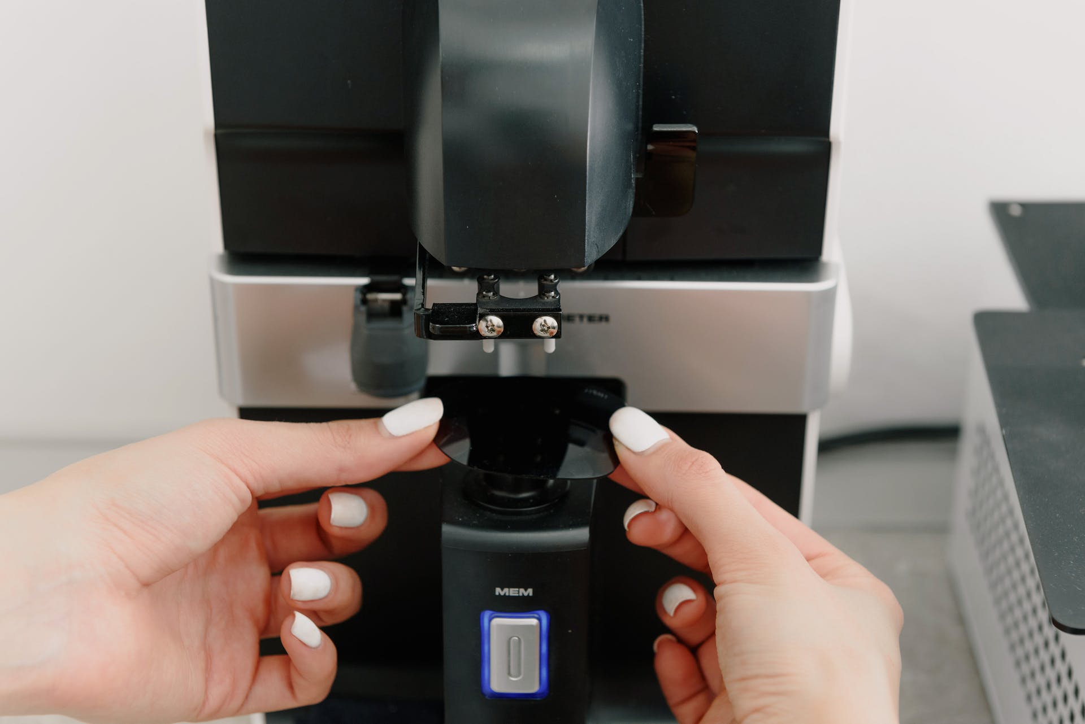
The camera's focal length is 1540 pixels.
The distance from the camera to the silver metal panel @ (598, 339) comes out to 51.1 centimetres.
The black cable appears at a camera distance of 72.9 centimetres.
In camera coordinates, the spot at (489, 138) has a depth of 41.4 centimetres.
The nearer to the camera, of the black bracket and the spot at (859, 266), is the black bracket.
